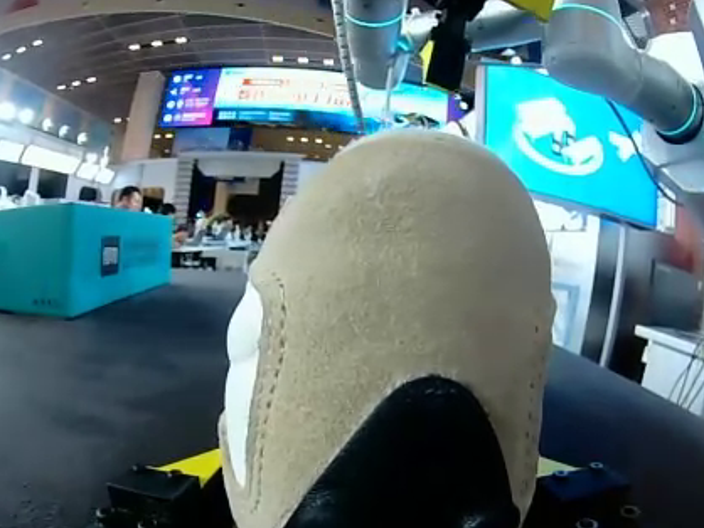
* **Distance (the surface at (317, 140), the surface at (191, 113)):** 271.1cm
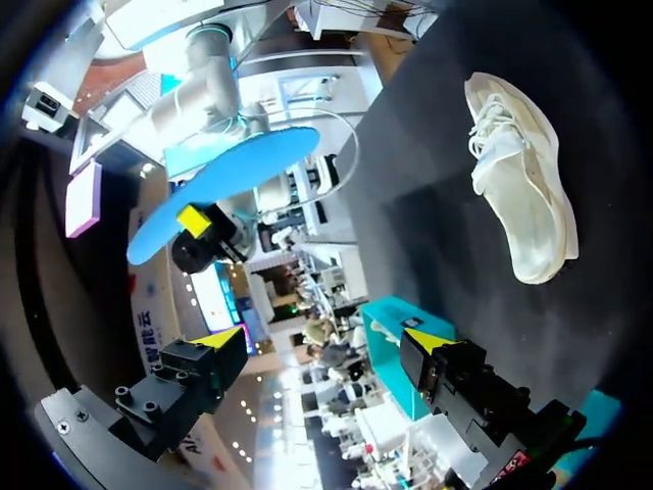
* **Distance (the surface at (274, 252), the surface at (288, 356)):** 342.2cm
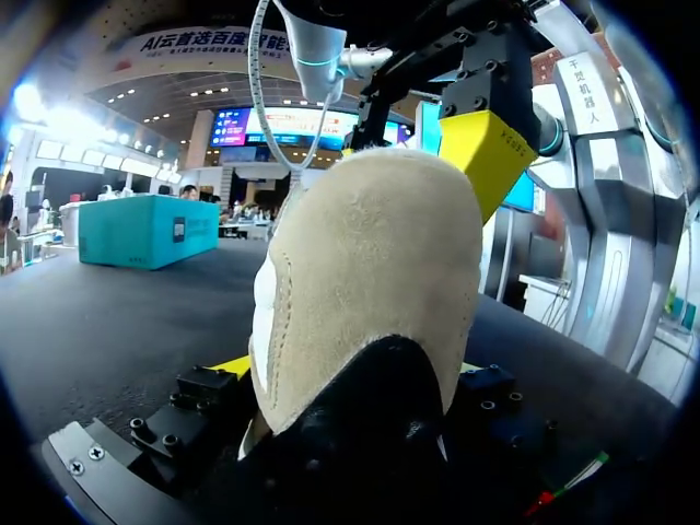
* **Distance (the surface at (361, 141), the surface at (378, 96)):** 3.5cm
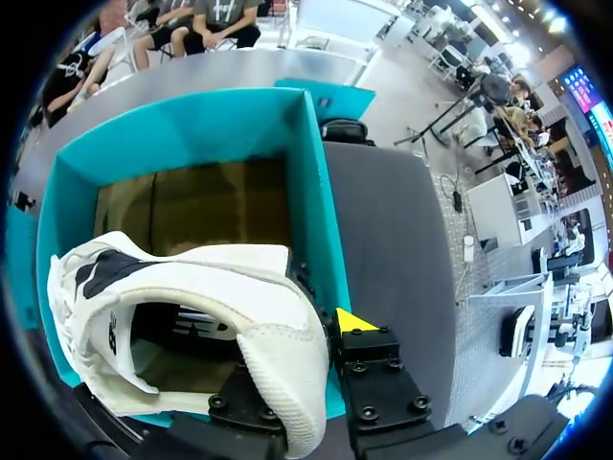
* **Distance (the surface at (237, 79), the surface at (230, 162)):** 51.5cm
